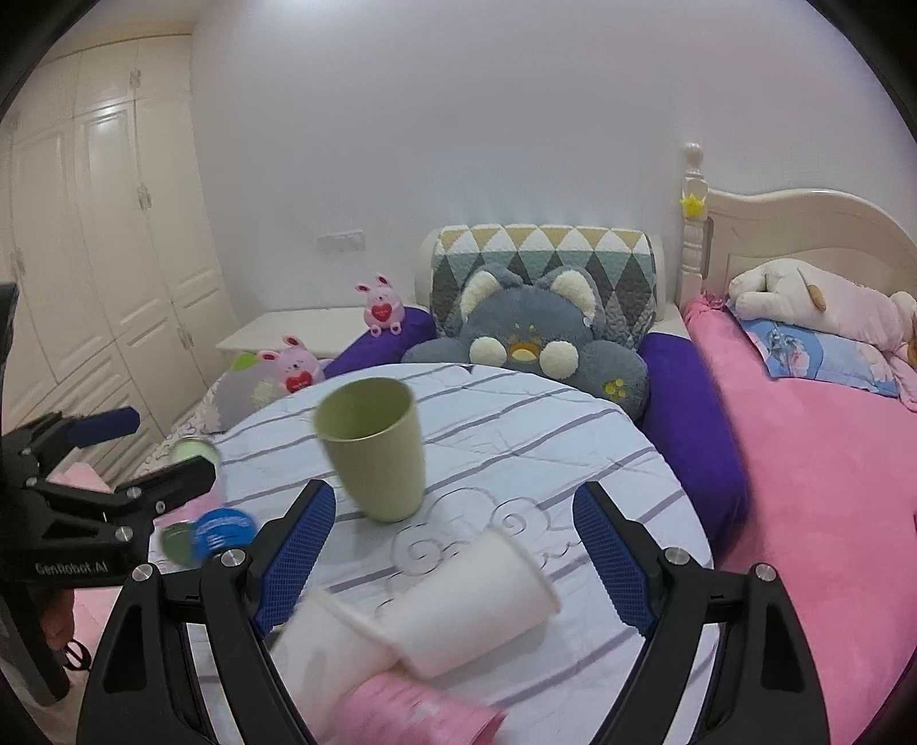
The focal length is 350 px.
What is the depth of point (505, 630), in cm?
15.8
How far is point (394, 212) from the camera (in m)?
1.159
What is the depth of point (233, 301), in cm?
177.0
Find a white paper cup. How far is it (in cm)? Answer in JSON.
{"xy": [492, 593], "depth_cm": 16.1}
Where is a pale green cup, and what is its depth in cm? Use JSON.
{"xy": [364, 440], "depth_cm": 21.8}
